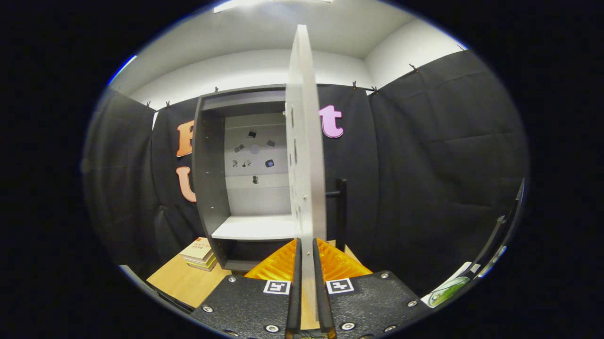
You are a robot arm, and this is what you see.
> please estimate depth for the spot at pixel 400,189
0.872 meters
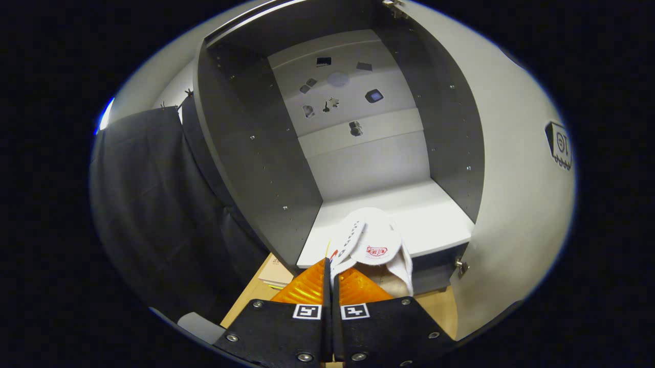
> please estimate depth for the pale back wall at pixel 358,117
0.392 meters
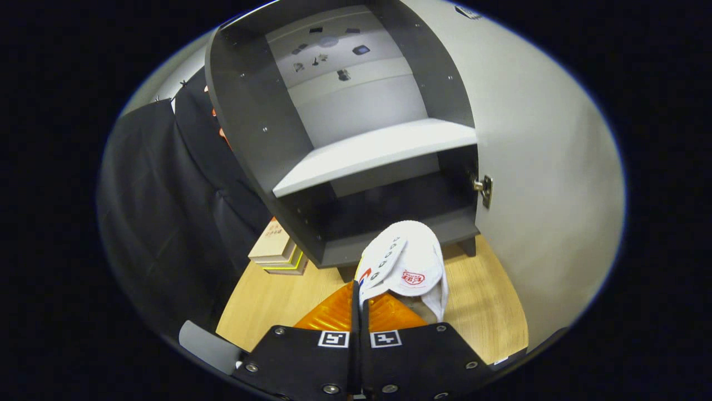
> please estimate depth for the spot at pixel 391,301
0.106 meters
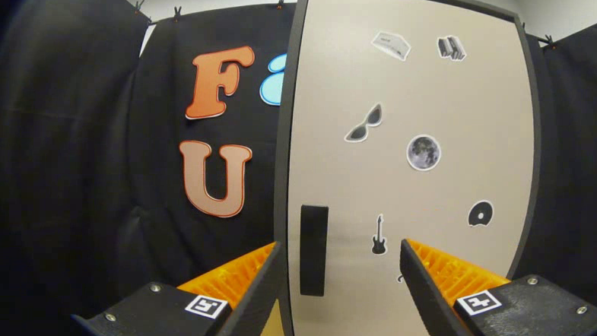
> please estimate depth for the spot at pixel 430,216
0.260 meters
